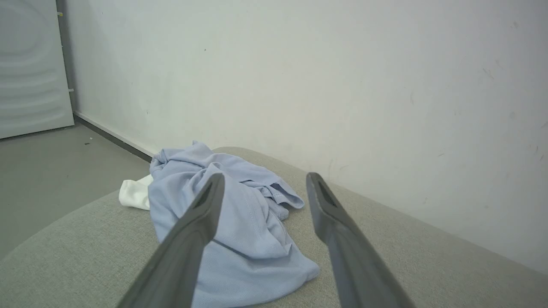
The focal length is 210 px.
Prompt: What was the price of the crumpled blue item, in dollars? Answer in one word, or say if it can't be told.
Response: Unknown

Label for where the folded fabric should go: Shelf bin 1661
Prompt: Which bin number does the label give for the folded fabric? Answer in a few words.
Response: Bin 1661

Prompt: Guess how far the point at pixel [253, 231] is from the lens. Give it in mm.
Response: Around 258 millimeters.

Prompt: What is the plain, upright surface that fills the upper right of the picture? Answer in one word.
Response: Wall

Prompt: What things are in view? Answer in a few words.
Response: Crumpled blue fabric, something white, gripper fingers, grey surface, floor, wall, white panel

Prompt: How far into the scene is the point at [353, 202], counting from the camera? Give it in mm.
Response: Depth: 421 millimeters.

